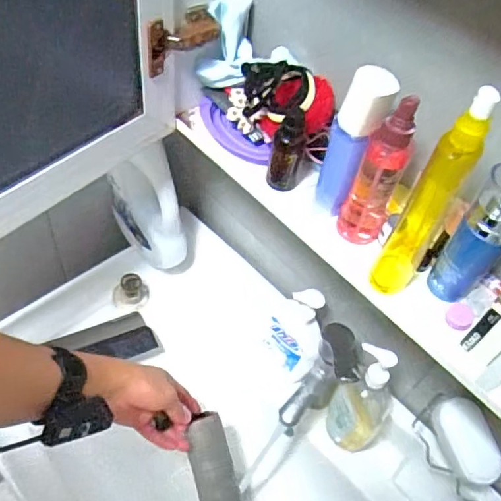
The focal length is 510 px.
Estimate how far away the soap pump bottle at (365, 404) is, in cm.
69.0
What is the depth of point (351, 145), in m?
0.481
